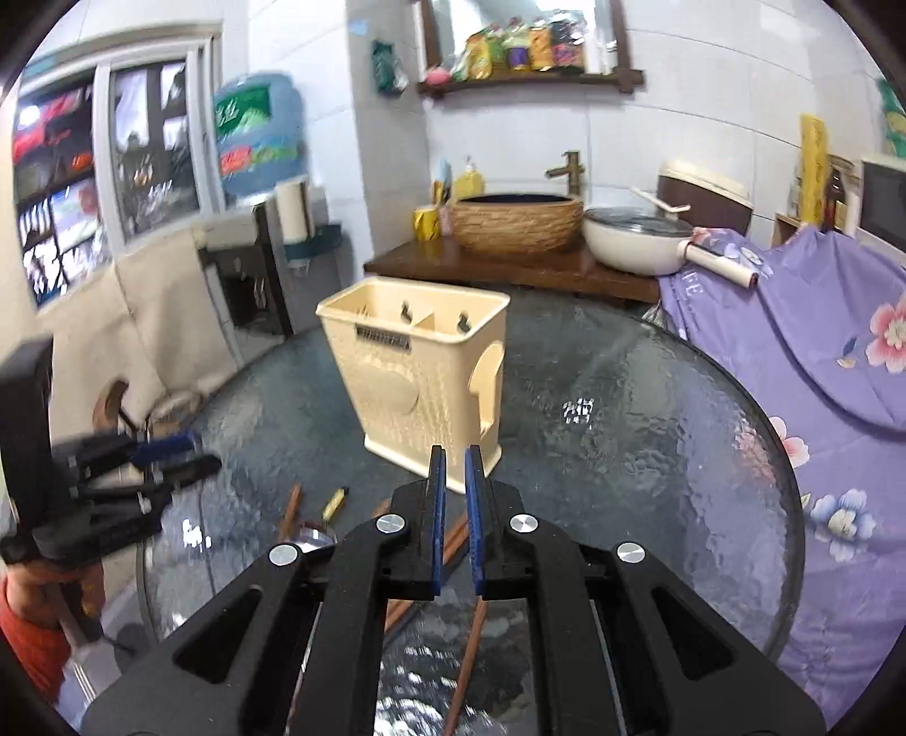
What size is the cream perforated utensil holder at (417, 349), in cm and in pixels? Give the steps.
Real size ~ 17.2 cm
Opposite edges: (404, 467), (414, 281)
Size in pixels = sqrt((414 - 404)**2 + (467 - 281)**2) = 186 px
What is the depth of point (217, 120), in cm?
65.0
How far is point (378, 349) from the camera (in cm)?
24.7
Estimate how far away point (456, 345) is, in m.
0.205
